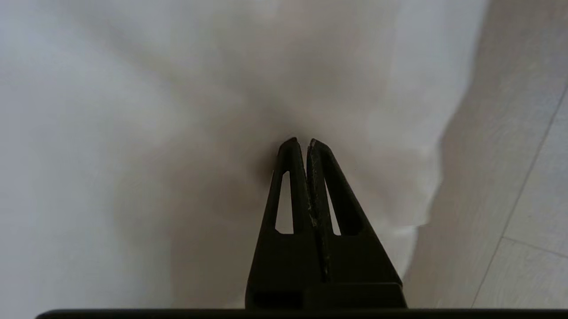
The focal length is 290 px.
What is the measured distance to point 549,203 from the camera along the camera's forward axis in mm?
506

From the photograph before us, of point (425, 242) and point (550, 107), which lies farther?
point (425, 242)

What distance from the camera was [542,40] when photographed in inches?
18.03

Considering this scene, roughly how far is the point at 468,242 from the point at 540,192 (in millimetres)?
152

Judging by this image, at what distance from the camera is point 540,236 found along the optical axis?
1.706ft

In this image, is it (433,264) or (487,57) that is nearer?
(487,57)

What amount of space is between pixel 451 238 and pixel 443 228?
0.03 metres

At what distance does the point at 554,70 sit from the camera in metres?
0.46

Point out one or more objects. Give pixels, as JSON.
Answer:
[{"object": "hanging duvet", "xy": [133, 111]}]

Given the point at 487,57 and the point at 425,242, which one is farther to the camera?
the point at 425,242

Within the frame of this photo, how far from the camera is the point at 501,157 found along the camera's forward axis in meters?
0.52

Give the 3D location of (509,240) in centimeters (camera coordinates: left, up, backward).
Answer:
(-42.6, -14.9, -53.9)

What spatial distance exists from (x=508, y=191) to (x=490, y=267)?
15.9 cm

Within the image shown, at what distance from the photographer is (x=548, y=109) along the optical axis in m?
0.48

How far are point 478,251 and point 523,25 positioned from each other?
415 millimetres

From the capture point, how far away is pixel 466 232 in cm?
56.8

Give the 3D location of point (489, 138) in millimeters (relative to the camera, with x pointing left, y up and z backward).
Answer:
(-374, 43, -519)

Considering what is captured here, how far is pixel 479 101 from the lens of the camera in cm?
51.2
